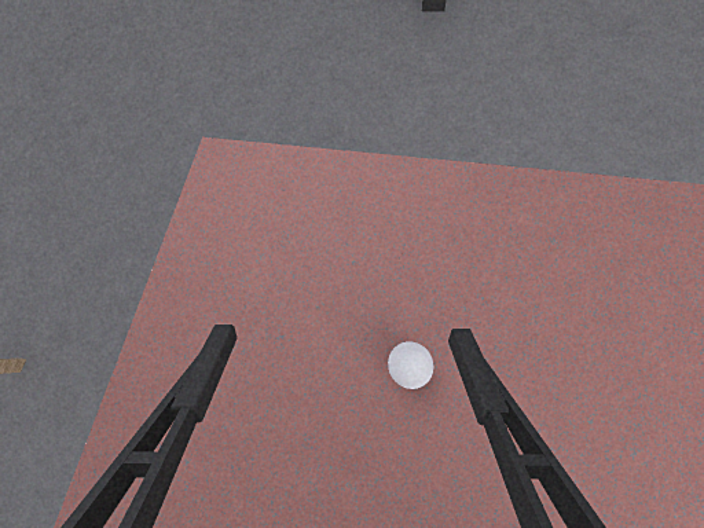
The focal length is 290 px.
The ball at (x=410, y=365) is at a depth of 36.7 cm.
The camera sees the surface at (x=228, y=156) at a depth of 56.7 cm.
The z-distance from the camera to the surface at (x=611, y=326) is 40.2 cm.
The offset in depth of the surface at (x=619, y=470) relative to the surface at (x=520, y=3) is -126.8 cm.
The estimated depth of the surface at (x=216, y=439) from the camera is 43.1 cm.
